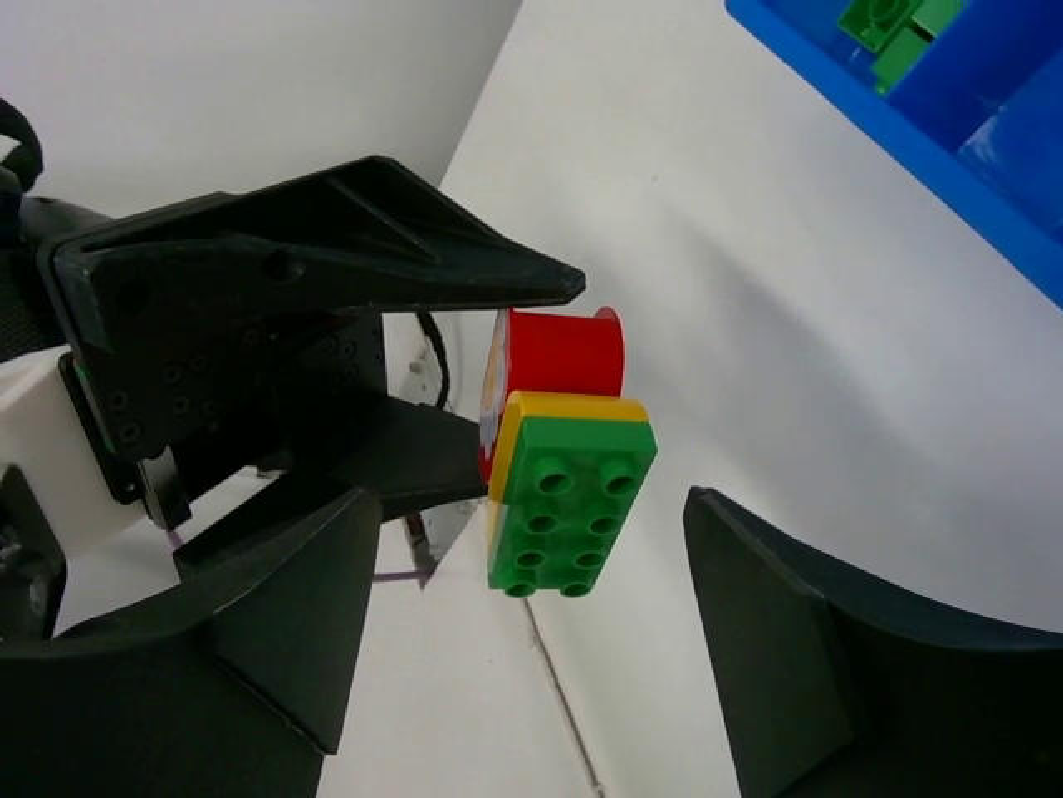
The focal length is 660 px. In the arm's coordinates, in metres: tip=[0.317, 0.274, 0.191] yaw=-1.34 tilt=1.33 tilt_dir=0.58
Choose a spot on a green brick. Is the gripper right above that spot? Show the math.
Green brick: pixel (577, 472)
Spot straight below the gripper: (572, 506)
Offset right in the image: about 0.006 m
Offset up in the image: about 0.007 m
Image right, in the arm's axes = (cos(yaw), sin(yaw)) = (cos(-1.34), sin(-1.34)) = (0.229, -0.973)
Image up, in the arm's axes = (-sin(yaw), cos(yaw)) = (0.973, 0.229)
Move = offset right * image right + offset up * image up = 0.006 * (0.229, -0.973) + 0.007 * (0.973, 0.229) = (0.008, -0.004) m
Target = tip + move = (0.317, 0.274) + (0.008, -0.004) = (0.325, 0.270) m
Distance to move = sqrt(0.008^2 + (-0.004)^2) = 0.009 m
Lined up (within 0.02 m)? 0.009 < 0.02, so yes
